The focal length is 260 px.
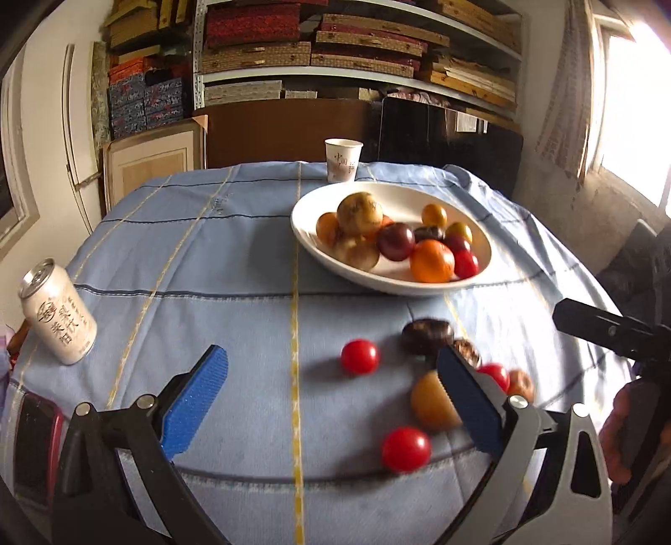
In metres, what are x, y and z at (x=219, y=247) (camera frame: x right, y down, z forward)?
(-0.139, -0.037, 0.298)

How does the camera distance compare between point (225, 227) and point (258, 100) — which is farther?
point (258, 100)

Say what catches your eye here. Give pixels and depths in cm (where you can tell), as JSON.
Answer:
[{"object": "blue checked tablecloth", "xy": [189, 260], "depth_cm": 27.5}, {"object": "drink can", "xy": [59, 315]}]

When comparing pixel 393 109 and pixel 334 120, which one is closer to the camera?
pixel 393 109

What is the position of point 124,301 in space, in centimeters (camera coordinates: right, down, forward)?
(-22.8, 2.7, 21.6)

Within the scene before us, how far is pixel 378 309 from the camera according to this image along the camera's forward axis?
239mm

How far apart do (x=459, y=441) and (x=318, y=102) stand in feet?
4.372

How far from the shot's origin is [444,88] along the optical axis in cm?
104.7

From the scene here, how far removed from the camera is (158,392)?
0.153 metres

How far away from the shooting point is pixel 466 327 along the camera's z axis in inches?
8.91

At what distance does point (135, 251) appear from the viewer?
0.918ft

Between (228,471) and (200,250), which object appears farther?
(200,250)

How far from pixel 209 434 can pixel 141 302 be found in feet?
0.538

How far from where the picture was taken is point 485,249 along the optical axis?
0.284m

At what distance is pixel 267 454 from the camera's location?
13.4cm

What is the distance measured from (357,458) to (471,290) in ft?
0.729

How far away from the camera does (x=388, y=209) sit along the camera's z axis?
0.392 metres

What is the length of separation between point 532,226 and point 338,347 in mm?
480
